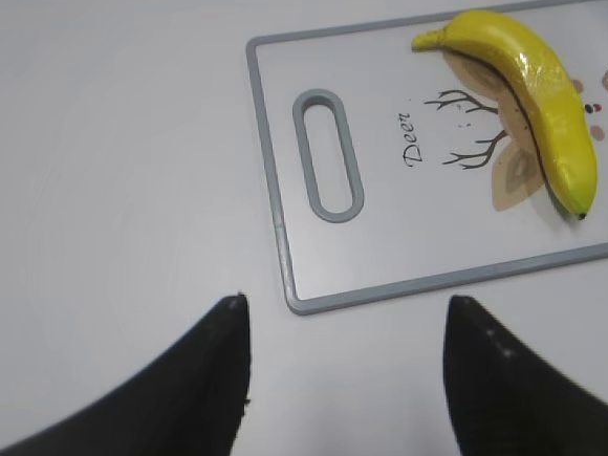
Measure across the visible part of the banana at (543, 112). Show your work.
Actual span ~ 15.5 cm
Edges: (453, 19), (597, 168)
Span in pixels = sqrt((597 - 453)**2 + (168 - 19)**2) = 207 px
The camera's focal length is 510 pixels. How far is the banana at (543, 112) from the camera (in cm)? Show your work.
Distance = focal length * actual span / span in pixels = 510 * 15.5 / 207 = 38.2 cm
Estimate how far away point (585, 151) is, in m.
0.353
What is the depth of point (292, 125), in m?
0.390
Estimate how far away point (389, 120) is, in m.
0.394
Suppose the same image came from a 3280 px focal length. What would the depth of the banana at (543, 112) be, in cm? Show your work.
Distance = focal length * actual span / span in pixels = 3280 * 15.5 / 207 = 245.6 cm
